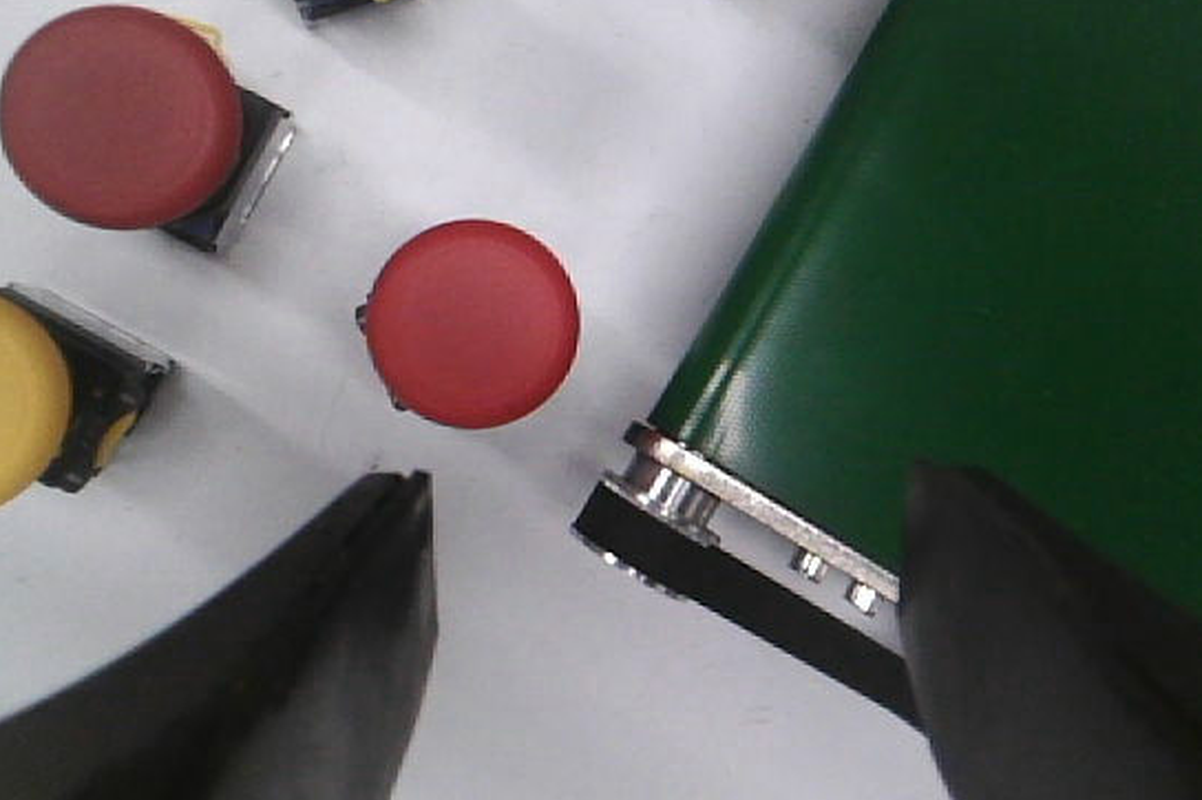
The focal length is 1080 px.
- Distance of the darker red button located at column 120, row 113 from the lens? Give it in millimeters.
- ~185 mm.
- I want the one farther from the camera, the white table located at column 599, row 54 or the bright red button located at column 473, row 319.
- The white table.
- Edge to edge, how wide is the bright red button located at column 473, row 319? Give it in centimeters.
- ~3.8 cm.
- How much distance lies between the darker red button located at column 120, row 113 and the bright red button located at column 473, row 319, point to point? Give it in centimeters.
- ~6.8 cm.
